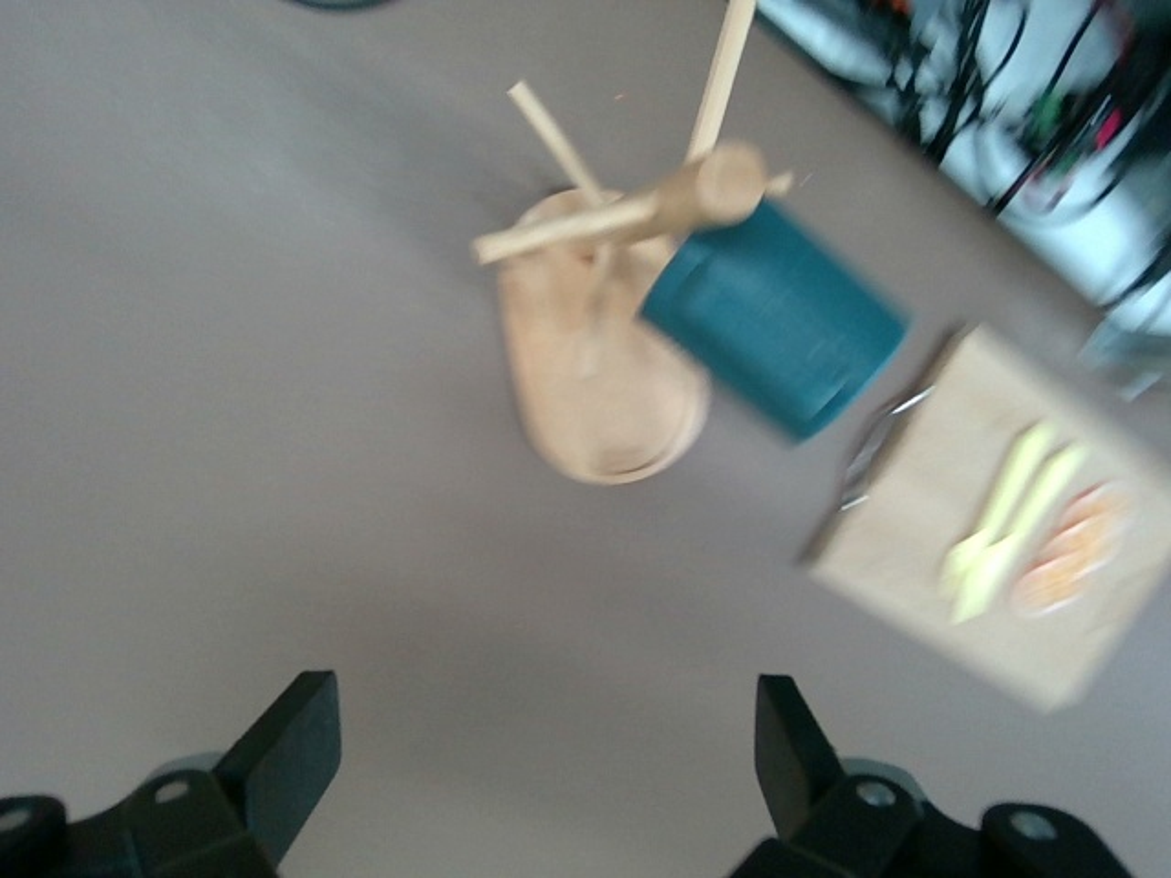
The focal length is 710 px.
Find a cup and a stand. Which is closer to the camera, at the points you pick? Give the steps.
Cup: at (778, 317), depth ≈ 27.8 cm
Stand: at (604, 348), depth ≈ 52.3 cm
Comparison: 27.8 < 52.3
Closer to the camera: cup
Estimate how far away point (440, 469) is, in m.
0.53
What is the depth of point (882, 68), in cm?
52.7
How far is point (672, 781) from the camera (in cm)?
63.1
